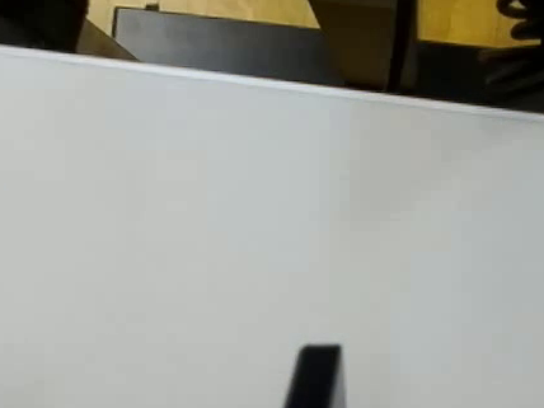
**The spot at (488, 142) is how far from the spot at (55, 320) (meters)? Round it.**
Approximately 0.13 meters

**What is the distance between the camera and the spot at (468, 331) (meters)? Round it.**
Approximately 0.26 meters

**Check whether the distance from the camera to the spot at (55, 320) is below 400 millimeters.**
Yes

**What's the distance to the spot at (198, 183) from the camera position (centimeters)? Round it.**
Approximately 27 centimeters

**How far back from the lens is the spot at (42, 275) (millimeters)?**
Approximately 277 millimeters

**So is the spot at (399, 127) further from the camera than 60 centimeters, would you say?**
No

